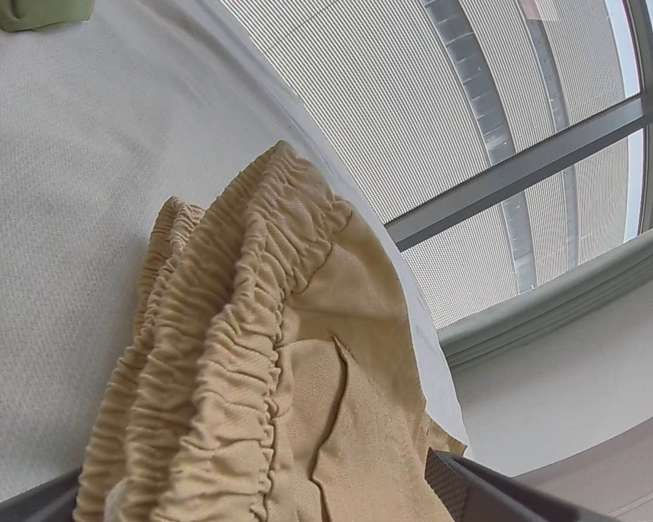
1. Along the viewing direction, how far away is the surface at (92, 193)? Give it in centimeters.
10.2 centimeters
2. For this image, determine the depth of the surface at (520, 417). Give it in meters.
1.568 meters
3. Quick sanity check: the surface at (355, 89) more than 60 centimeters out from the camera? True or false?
True
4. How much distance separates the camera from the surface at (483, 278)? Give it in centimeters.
162.7 centimeters
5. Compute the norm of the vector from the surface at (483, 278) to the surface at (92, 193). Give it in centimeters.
180.2 centimeters
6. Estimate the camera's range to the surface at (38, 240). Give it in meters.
0.074 meters
